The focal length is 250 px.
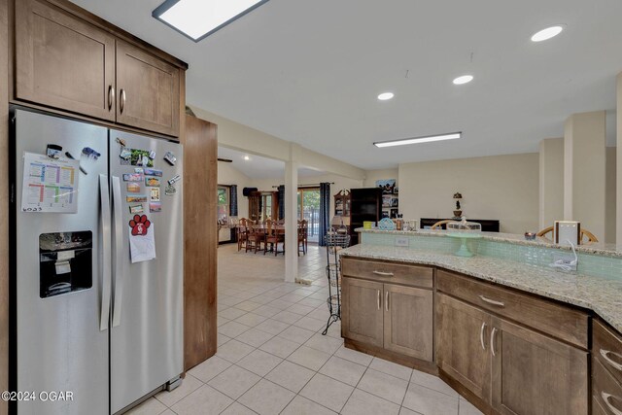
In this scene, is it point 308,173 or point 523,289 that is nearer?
point 523,289

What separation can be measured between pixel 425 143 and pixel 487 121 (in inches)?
47.4

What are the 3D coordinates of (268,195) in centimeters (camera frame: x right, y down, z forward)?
(-168, -46, 983)

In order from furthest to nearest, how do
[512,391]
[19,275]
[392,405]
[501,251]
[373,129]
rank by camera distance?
[373,129] > [501,251] > [392,405] > [512,391] > [19,275]

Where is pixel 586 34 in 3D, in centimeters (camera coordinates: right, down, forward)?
(187, -118, 168)

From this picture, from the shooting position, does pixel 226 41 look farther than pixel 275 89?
No

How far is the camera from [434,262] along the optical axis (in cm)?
196

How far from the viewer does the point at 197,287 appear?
2119 millimetres

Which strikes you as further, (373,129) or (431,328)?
(373,129)

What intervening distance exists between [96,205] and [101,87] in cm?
72

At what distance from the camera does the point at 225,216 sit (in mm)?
9375

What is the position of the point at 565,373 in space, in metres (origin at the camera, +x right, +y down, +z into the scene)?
(1.24, 0.81, 1.21)

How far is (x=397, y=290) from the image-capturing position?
2109mm

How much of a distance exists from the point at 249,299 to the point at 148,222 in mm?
2408

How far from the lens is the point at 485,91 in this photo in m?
2.54

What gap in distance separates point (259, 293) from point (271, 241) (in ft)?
10.0

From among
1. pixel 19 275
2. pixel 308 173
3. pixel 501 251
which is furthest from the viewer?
pixel 308 173

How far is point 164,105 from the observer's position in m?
1.85

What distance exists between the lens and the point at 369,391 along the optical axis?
1829mm

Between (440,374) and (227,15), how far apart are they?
2.94 m

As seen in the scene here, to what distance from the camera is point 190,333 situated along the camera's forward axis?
2055 mm

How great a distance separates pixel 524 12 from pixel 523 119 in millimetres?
2505

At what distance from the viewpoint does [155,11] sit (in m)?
1.46
